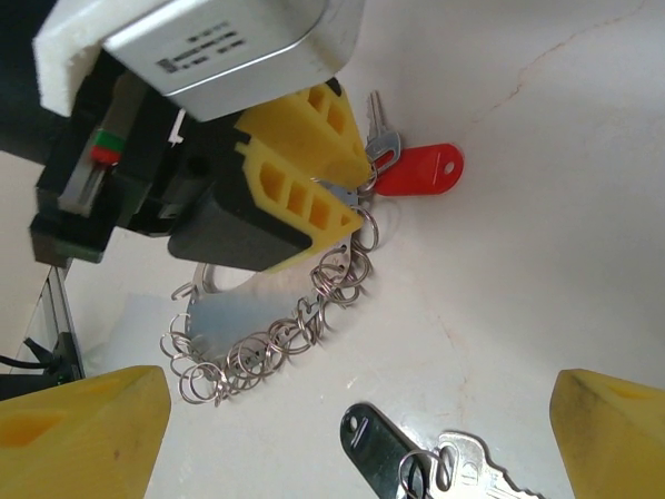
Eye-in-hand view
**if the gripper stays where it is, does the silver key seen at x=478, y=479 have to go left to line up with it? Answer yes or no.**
yes

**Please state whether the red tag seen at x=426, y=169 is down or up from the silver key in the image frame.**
up

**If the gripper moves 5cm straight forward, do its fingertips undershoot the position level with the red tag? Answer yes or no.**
yes

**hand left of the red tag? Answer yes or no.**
yes

